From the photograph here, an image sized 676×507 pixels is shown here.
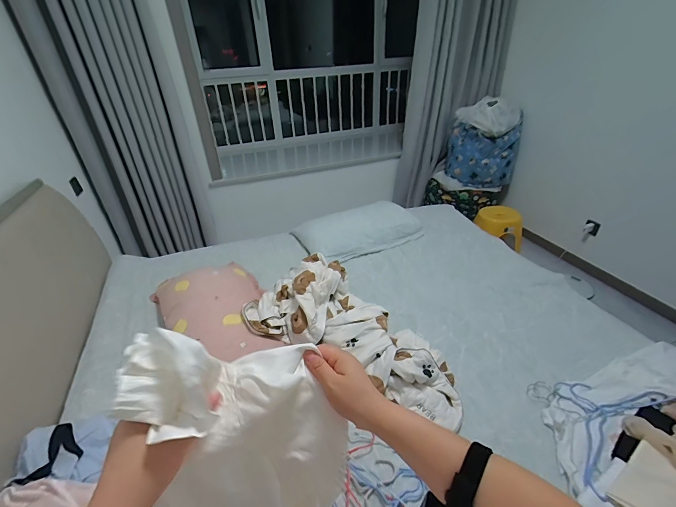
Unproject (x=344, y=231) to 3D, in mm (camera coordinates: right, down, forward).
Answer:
(34, -113, 1636)

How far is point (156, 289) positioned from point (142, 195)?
0.94 meters

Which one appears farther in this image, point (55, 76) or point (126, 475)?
point (55, 76)

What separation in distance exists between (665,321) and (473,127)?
1736mm

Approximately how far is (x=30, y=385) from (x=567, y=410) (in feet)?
5.39

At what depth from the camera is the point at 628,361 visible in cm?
103.3

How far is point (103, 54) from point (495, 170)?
107.17 inches

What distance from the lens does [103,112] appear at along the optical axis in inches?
73.21

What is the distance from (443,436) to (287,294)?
95.0 centimetres

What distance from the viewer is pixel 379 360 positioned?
99.2 centimetres

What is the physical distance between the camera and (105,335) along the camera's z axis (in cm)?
117.4

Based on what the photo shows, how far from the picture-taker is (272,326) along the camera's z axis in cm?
118.2

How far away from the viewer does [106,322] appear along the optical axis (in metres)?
1.25

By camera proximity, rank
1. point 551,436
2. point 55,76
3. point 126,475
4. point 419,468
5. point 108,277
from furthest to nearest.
point 55,76 → point 108,277 → point 551,436 → point 419,468 → point 126,475

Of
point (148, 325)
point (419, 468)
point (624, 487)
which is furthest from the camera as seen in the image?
point (148, 325)

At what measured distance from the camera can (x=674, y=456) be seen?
76.6cm

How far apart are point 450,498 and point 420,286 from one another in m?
1.23

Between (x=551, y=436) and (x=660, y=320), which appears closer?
(x=551, y=436)

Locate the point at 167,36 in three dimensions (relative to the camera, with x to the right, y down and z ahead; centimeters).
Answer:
(-99.6, -126.7, 189.6)

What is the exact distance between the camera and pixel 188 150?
87.52 inches

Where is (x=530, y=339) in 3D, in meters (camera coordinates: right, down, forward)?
(0.721, 0.321, 1.217)

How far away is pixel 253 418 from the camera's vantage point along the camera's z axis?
13.70 inches

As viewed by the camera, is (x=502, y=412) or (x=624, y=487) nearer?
(x=624, y=487)
